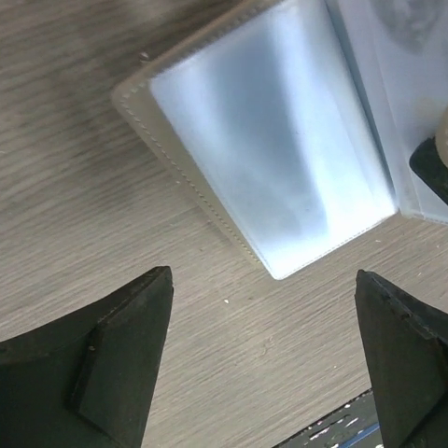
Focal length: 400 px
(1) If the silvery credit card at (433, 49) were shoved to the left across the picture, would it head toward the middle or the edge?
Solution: the middle
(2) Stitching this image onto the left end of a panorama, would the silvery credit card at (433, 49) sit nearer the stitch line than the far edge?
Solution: yes
